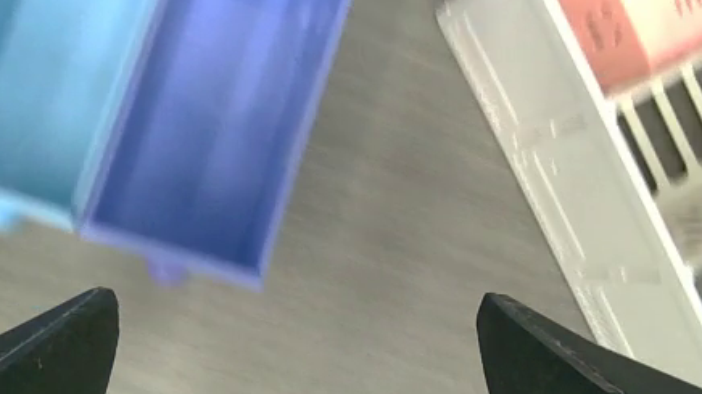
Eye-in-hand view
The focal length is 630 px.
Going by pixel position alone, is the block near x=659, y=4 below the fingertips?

No.

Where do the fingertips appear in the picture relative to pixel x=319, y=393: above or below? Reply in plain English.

The fingertips appear above pixel x=319, y=393 in the picture.

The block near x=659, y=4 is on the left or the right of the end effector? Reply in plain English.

Measured against the claw, the block near x=659, y=4 lies right.

